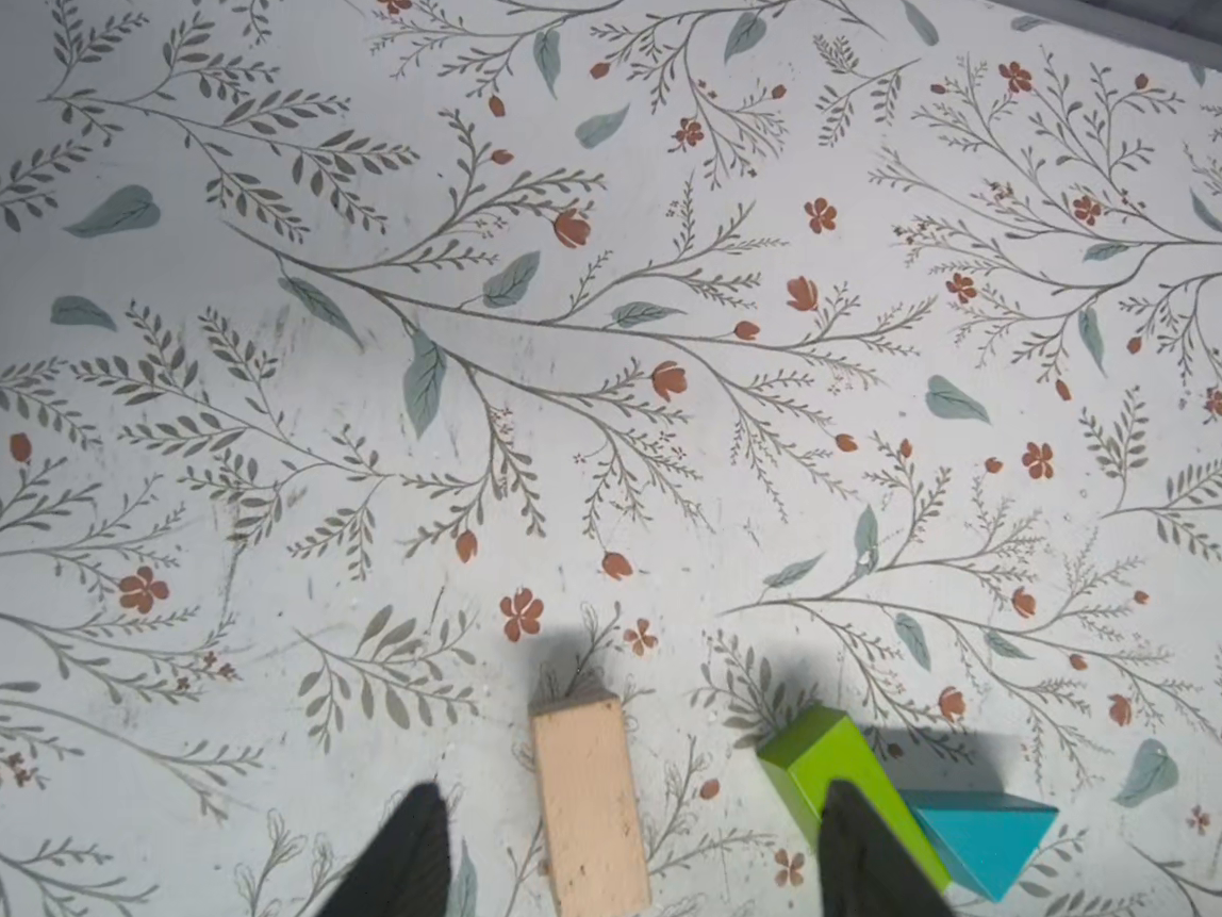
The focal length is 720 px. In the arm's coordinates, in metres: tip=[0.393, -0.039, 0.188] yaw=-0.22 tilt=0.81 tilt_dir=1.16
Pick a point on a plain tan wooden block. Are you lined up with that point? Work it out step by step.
Plain tan wooden block: pixel (582, 738)
Spot straight below the gripper: (542, 728)
Offset right in the picture ≈ 0.013 m
Offset up in the picture ≈ -0.003 m
Picture right, in the arm's axes = (cos(yaw), sin(yaw)) = (cos(-0.22), sin(-0.22)) = (0.976, -0.218)
Picture up, in the arm's axes = (-sin(yaw), cos(yaw)) = (0.218, 0.976)
Move = offset right × picture right + offset up × picture up = 0.013 × (0.976, -0.218) + (-0.003) × (0.218, 0.976) = (0.012, -0.006) m
New position = tip + move = (0.393, -0.039) + (0.012, -0.006) = (0.405, -0.045) m
Length of the move = √(0.012² + (-0.006)²) = 0.013 m
Lined up (within 0.02 m)? 0.013 < 0.02, so yes
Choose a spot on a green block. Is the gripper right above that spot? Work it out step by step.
Green block: pixel (816, 751)
Spot straight below the gripper: (542, 728)
Offset right in the picture ≈ 0.091 m
Offset up in the picture ≈ -0.008 m
Picture right, in the arm's axes = (cos(yaw), sin(yaw)) = (cos(-0.22), sin(-0.22)) = (0.976, -0.218)
Picture up, in the arm's axes = (-sin(yaw), cos(yaw)) = (0.218, 0.976)
Move = offset right × picture right + offset up × picture up = 0.091 × (0.976, -0.218) + (-0.008) × (0.218, 0.976) = (0.087, -0.028) m
New position = tip + move = (0.393, -0.039) + (0.087, -0.028) = (0.480, -0.067) m
Length of the move = √(0.087² + (-0.028)²) = 0.091 m
Lined up (within 0.02 m)? 0.091 ≥ 0.02, so no
